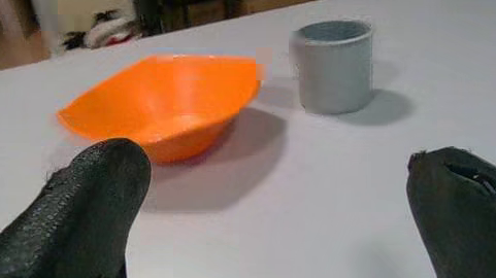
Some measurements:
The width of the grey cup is 76 mm.
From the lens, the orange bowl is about 463 mm away.
